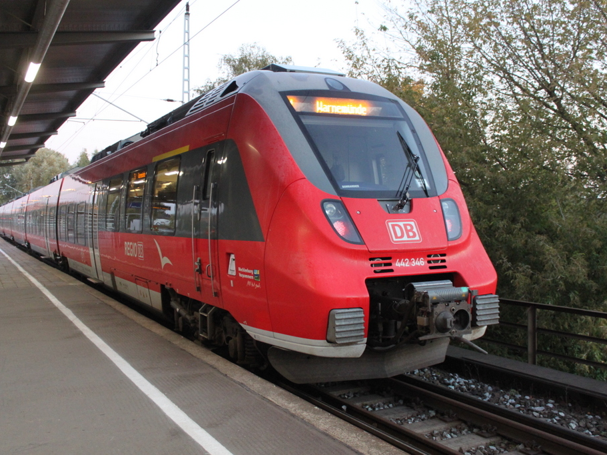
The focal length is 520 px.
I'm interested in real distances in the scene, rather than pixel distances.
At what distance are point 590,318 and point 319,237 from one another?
573 centimetres

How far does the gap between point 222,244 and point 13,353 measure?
3198mm

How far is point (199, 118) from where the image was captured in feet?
20.4

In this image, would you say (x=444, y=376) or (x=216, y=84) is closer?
(x=444, y=376)

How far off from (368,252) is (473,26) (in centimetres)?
728

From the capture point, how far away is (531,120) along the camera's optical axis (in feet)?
30.5

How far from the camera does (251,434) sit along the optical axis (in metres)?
3.92

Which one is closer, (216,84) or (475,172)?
(475,172)

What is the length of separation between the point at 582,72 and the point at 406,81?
363 centimetres

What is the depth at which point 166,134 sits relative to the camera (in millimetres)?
7248

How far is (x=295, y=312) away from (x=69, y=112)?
1629 centimetres

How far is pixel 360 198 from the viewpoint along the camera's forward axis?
4.80m

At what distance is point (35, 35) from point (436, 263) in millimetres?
8709

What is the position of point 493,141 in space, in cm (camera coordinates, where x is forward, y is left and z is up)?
(972, -353, 160)

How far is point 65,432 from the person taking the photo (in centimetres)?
401

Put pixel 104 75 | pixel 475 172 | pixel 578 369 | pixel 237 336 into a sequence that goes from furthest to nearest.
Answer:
pixel 104 75 > pixel 475 172 > pixel 578 369 > pixel 237 336

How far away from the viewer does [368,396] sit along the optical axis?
18.2 ft

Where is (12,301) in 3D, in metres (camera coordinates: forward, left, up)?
(10.64, 5.91, -1.50)

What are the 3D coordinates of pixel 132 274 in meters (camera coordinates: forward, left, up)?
(8.70, 2.83, -0.77)

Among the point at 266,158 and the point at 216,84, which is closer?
the point at 266,158

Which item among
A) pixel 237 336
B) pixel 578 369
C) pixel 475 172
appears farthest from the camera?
pixel 475 172

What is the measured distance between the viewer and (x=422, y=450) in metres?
4.15

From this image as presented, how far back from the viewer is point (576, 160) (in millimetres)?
9040
